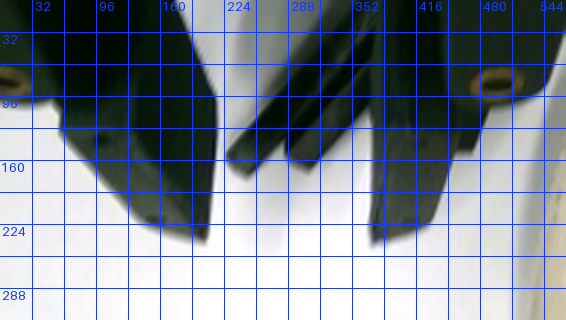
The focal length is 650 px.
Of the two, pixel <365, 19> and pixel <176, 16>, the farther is pixel <365, 19>.
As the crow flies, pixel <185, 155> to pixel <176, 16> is 0.018 meters.
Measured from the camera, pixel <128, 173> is 0.082 meters away.
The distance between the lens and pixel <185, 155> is 0.089 meters.
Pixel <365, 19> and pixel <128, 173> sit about 0.052 meters from each other.
